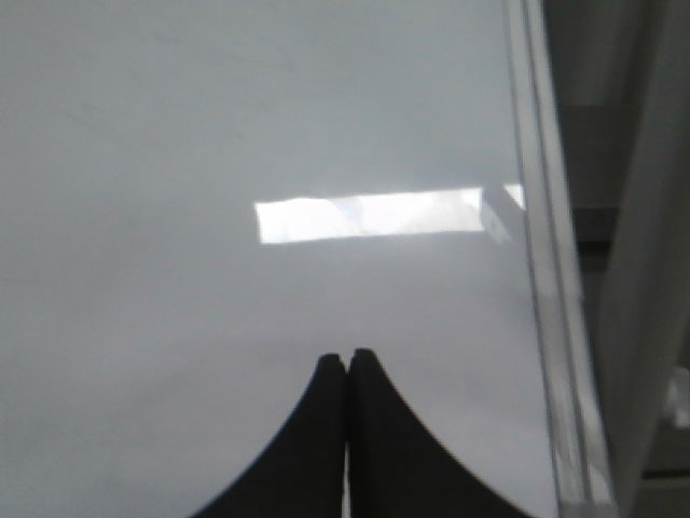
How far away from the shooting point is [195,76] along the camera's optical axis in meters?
0.286

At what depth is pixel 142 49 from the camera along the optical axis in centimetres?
29.5

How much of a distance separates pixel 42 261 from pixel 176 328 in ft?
0.244

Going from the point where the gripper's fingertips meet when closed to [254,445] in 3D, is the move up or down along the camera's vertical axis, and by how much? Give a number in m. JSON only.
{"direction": "down", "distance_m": 0.047}

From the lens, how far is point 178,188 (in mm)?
263

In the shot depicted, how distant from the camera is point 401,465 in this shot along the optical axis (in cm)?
7.2

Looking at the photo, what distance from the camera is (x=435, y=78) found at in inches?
10.92

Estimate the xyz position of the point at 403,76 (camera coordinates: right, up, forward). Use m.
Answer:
(0.029, 0.090, 0.279)

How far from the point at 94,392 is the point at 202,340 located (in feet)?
0.158

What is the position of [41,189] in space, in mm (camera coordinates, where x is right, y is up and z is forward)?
(-152, 29, 263)

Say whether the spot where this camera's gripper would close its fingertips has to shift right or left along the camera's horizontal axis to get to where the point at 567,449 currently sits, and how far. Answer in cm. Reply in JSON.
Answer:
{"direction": "right", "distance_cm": 8.3}

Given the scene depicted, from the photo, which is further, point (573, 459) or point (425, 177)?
point (425, 177)

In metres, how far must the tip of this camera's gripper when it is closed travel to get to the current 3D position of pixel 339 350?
0.109

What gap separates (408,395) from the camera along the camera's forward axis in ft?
0.709

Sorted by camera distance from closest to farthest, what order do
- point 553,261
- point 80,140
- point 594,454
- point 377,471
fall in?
point 377,471 < point 594,454 < point 553,261 < point 80,140

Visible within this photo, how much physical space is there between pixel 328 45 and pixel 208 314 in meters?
0.158

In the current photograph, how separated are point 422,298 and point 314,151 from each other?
9.2cm

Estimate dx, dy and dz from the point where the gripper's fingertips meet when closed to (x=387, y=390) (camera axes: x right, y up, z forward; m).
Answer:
(0.006, 0.006, -0.022)

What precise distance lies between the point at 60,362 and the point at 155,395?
0.151ft

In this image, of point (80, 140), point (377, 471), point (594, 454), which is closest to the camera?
point (377, 471)

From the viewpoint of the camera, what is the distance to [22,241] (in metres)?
0.253

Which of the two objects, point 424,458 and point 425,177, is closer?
point 424,458

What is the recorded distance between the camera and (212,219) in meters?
0.255

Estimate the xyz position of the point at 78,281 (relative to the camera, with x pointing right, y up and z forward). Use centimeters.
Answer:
(-12.4, -1.5, 24.4)

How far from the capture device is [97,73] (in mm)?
290

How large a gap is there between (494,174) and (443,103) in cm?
4.7

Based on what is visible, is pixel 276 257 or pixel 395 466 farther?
pixel 276 257
